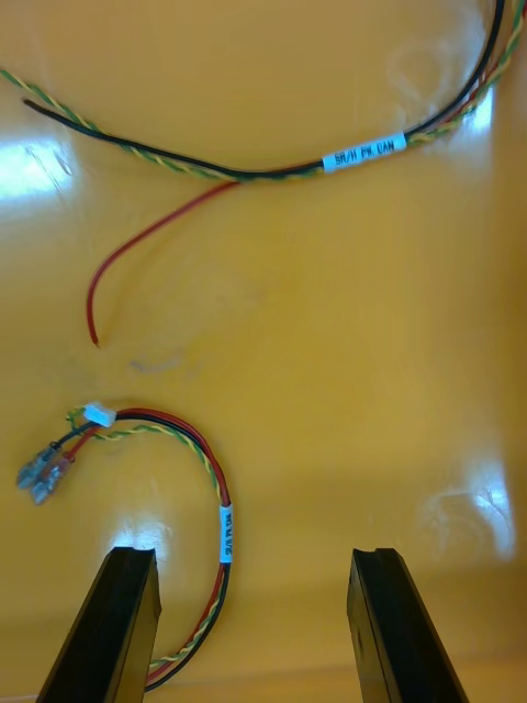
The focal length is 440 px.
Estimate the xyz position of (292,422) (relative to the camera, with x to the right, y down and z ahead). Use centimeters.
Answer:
(1.3, 2.5, 15.0)

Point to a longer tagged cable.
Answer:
[361, 156]

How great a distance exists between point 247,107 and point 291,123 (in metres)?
0.014

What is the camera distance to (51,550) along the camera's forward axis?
0.553ft

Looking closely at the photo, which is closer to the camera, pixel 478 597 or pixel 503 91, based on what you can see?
pixel 503 91

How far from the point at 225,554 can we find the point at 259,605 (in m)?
0.031

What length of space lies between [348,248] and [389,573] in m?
0.091

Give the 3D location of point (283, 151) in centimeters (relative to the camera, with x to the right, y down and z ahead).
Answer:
(0.9, -6.0, 12.9)

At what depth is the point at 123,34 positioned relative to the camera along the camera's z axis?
12.3 centimetres

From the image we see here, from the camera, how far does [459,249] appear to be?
13.4cm

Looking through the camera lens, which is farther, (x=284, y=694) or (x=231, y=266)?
(x=284, y=694)

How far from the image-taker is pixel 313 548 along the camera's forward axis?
163mm

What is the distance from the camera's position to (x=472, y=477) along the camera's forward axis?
0.154m

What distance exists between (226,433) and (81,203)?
0.292ft

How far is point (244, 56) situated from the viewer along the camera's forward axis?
12.3 centimetres

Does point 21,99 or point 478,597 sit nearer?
point 21,99

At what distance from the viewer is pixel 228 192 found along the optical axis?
5.22 inches

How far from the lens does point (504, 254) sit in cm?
13.4
